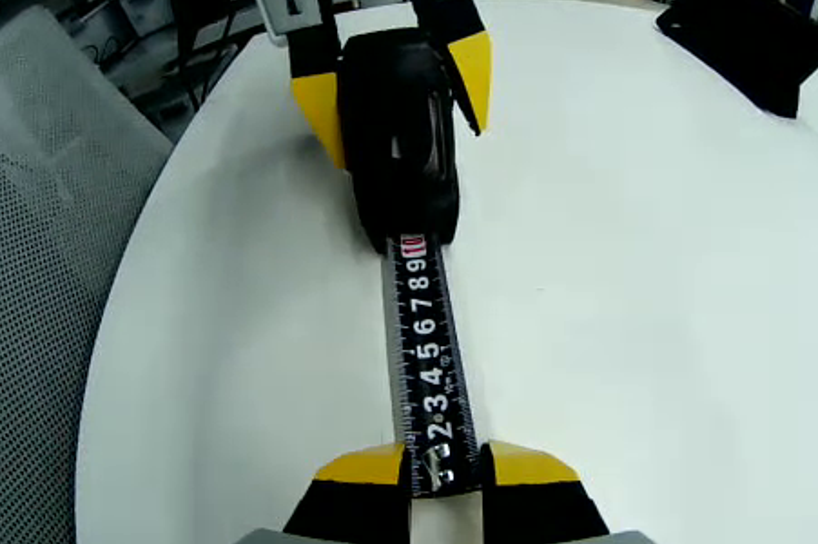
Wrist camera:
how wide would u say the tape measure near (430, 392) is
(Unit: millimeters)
23 mm
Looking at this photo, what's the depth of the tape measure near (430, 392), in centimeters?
13.0 cm
